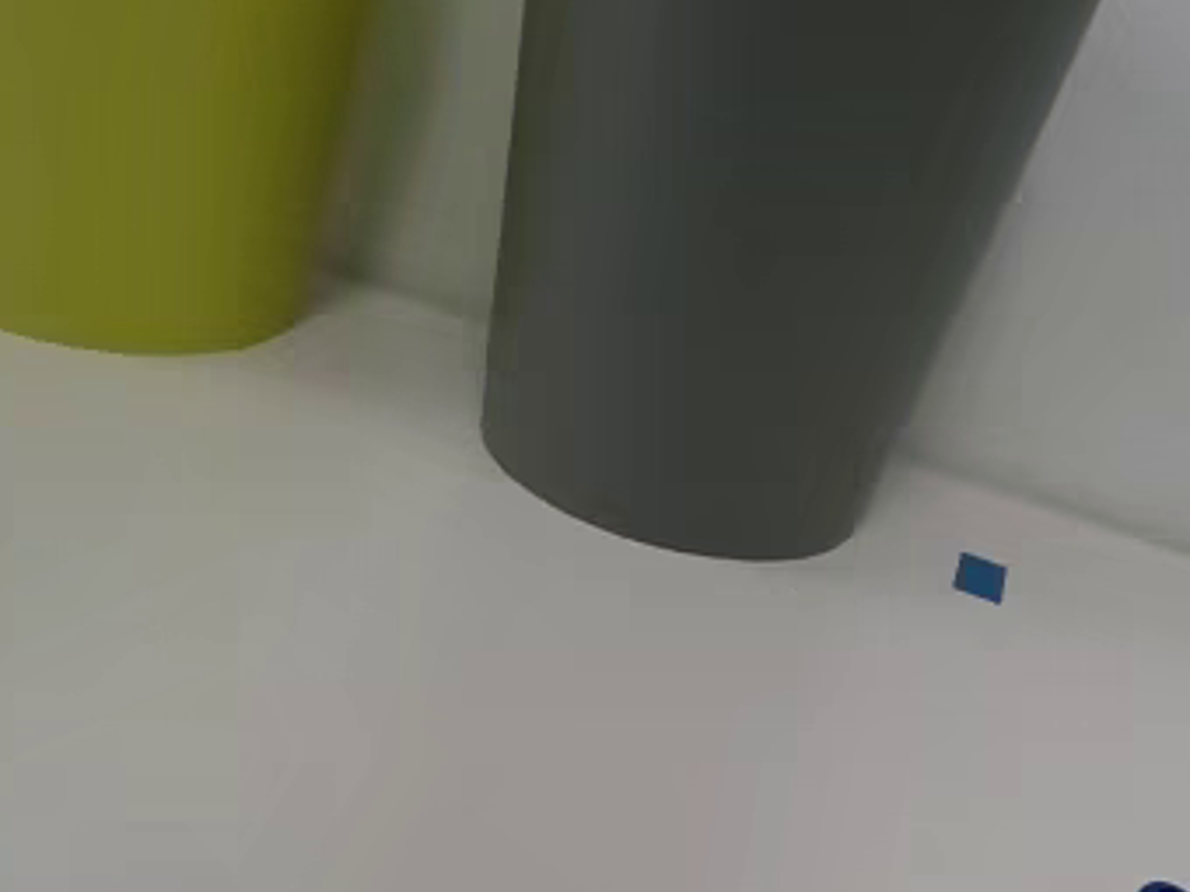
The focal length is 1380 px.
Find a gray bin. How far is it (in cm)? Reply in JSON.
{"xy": [754, 155], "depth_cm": 42.3}
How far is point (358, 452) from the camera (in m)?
0.500
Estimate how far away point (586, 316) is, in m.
0.466
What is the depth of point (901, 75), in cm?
41.0
